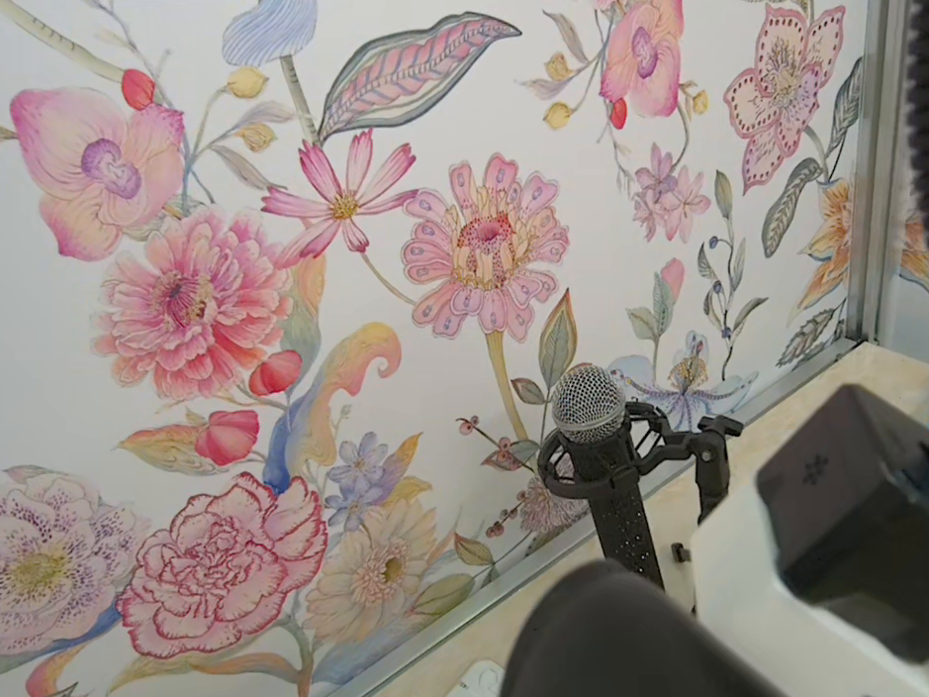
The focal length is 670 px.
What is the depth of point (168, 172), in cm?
39.3
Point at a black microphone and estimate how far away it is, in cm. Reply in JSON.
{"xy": [587, 403], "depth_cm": 44.2}
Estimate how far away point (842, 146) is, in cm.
72.3
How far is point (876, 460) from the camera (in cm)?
10.0
